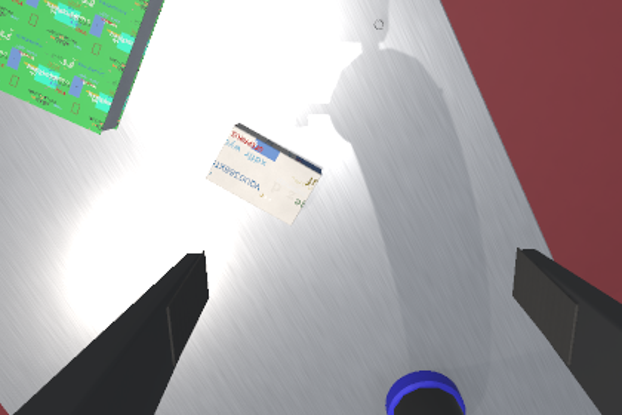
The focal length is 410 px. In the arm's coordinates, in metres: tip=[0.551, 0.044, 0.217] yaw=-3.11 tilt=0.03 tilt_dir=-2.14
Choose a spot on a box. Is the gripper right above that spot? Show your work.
Box: at (264, 174)
Going straight down, the gripper lands at: (330, 135)
Offset right in the image: about -0.068 m
Offset up in the image: about -0.032 m
Image right, in the arm's axes = (cos(yaw), sin(yaw)) = (cos(-3.11), sin(-3.11)) = (-1.000, -0.032)
Image up, in the arm's axes = (-sin(yaw), cos(yaw)) = (0.032, -1.000)
Move = offset right * image right + offset up * image up = -0.068 * (-1.000, -0.032) + (-0.032) * (0.032, -1.000) = (0.067, 0.034) m
Goal = tip + move = (0.551, 0.044) + (0.067, 0.034) = (0.618, 0.078) m
Distance to move = sqrt(0.067^2 + 0.034^2) = 0.075 m
Lined up (within 0.02 m)? 0.075 >= 0.02, so no
